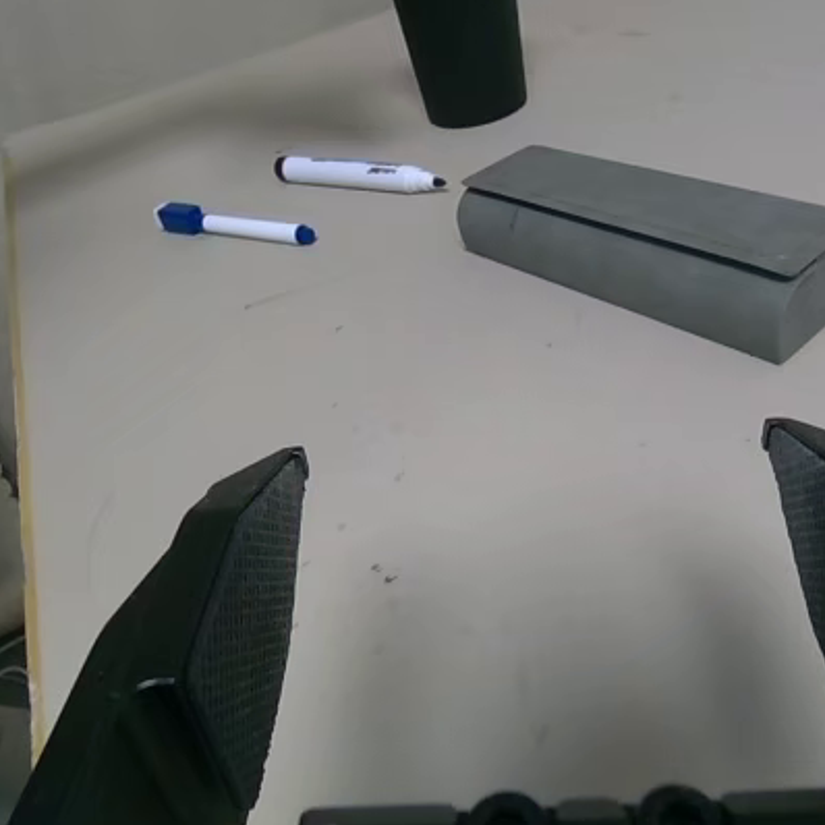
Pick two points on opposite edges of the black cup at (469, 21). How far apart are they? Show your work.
Actual size: about 5.6 cm
Edges: (402, 28), (516, 17)
Apparent size = sqrt((516 - 402)^2 + (28 - 17)^2) = 115 px
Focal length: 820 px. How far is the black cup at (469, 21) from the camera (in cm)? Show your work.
Distance = focal length * actual size / apparent size = 820 * 5.6 / 115 = 39.9 cm
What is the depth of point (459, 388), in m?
0.26
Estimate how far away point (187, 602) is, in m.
0.09
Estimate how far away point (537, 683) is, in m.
0.18
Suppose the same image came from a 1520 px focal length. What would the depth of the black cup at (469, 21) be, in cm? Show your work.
Distance = focal length * actual size / apparent size = 1520 * 5.6 / 115 = 74.0 cm
